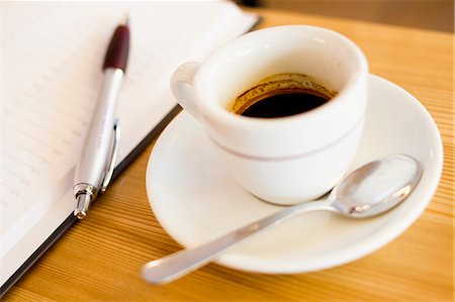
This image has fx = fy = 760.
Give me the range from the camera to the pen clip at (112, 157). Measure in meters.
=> 0.365
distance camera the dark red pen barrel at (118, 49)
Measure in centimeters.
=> 42.2
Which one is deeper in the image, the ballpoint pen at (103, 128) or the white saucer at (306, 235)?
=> ballpoint pen
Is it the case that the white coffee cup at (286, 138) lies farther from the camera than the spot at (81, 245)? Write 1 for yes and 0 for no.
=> 0
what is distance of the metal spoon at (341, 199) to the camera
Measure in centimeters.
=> 30.4
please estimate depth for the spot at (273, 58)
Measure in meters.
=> 0.325
